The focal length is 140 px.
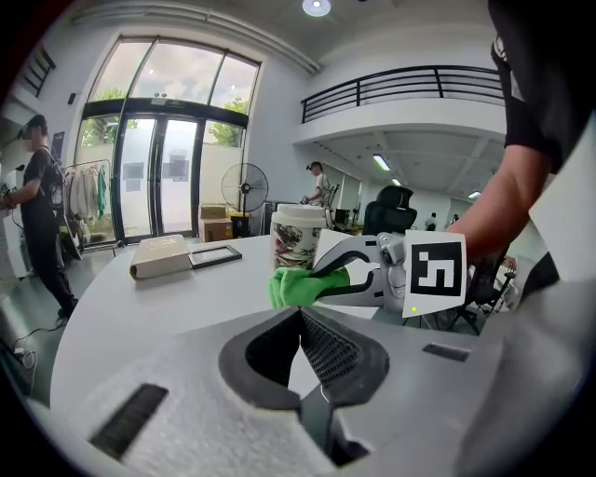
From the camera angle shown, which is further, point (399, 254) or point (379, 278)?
point (379, 278)

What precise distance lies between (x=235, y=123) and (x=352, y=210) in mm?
5624

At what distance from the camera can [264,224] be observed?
2.803 metres

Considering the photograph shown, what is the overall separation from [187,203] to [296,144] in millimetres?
2995

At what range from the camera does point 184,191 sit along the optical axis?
2.266 meters

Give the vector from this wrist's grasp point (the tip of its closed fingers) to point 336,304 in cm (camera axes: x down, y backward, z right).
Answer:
(5.0, -8.7, 5.1)

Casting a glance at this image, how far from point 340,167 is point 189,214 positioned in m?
5.003

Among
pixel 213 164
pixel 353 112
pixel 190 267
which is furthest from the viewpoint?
pixel 213 164

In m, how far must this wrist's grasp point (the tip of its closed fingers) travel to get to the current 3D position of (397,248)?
0.120

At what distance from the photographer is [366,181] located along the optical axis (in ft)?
19.236

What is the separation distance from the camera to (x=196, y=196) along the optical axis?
2428 mm

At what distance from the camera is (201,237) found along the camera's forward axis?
2283 mm

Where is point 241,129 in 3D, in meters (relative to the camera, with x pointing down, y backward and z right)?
(-2.436, -2.608, -1.267)

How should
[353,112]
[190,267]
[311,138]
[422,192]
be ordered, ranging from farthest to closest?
[422,192] → [311,138] → [353,112] → [190,267]

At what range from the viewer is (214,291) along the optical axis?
27.2 cm

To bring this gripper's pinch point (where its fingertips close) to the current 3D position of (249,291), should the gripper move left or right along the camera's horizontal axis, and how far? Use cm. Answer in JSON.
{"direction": "left", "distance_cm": 11.6}

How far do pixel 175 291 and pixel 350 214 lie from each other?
652.3 centimetres

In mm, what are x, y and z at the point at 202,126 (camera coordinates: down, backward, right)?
(-2194, -2043, -1890)

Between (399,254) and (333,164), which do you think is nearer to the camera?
(399,254)

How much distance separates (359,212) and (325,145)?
367.8 cm

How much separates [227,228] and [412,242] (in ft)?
8.236

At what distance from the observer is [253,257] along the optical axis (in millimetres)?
461

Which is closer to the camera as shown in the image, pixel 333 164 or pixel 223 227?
pixel 223 227

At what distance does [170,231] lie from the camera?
89.60 inches

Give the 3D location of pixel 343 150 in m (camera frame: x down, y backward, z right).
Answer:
(-2.703, -3.908, 1.432)

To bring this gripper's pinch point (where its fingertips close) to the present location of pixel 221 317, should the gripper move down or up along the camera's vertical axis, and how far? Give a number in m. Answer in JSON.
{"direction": "down", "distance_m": 0.090}

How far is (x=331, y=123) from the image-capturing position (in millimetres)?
2443
